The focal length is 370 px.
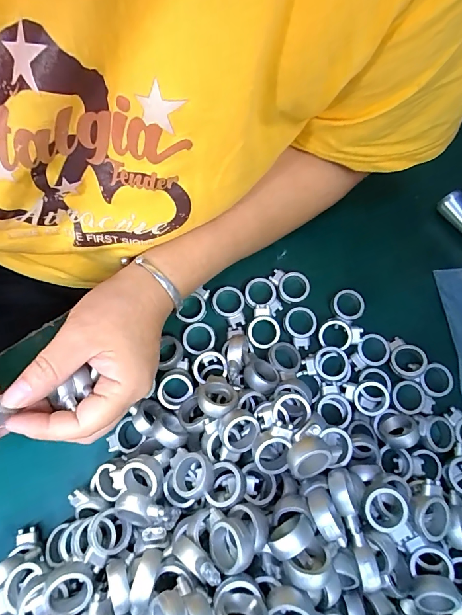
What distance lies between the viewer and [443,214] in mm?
332

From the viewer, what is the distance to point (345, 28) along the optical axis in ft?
0.467

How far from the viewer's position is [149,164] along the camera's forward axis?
191mm

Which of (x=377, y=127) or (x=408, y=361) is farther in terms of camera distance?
(x=408, y=361)

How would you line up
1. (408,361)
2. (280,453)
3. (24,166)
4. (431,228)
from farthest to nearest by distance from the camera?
(431,228), (408,361), (280,453), (24,166)

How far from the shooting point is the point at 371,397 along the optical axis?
0.284m

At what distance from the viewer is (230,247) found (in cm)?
26.8

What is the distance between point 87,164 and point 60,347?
103mm

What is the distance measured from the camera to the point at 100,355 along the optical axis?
0.220 m

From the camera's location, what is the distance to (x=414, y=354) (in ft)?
0.952

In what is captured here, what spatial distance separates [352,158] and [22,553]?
0.338 m

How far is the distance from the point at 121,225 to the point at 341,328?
0.609 feet

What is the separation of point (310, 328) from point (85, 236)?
180 millimetres

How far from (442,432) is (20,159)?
1.071 feet

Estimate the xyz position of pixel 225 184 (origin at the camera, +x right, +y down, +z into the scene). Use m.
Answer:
(-0.003, -0.072, 0.218)

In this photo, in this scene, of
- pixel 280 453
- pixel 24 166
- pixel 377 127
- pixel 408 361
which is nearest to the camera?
pixel 24 166

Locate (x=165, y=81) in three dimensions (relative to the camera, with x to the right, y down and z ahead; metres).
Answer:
(-0.028, -0.096, 0.157)

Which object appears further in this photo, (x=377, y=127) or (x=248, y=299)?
(x=248, y=299)

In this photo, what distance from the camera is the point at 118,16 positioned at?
0.454ft

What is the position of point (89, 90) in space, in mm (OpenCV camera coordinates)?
(-63, -96, 164)

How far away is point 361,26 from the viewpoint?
0.142 meters

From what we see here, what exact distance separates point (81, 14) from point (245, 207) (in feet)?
0.478

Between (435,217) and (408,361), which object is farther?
(435,217)
